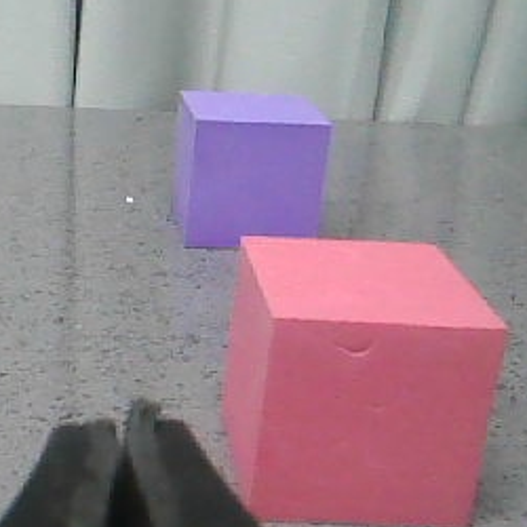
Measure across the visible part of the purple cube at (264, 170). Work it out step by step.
Physical span ≈ 6.6 cm
Endpoints: (178, 167), (326, 173)
Apparent span = √((326 - 178)² + (173 - 167)²) = 148 px
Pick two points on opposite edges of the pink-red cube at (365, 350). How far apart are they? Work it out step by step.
Physical span ≈ 8.0 cm
Endpoints: (358, 521), (371, 243)
Apparent span = √((371 - 358)² + (521 - 243)²) = 278 px
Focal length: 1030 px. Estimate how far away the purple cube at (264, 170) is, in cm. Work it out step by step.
Distance from the camera = focal length × physical span / apparent span = 1030 × 6.6 / 148 = 45.9 cm
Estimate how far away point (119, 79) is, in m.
0.72
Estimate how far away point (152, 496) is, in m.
0.10
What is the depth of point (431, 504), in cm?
27.4
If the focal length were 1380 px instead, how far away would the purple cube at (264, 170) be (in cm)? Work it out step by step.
Distance from the camera = focal length × physical span / apparent span = 1380 × 6.6 / 148 = 61.5 cm
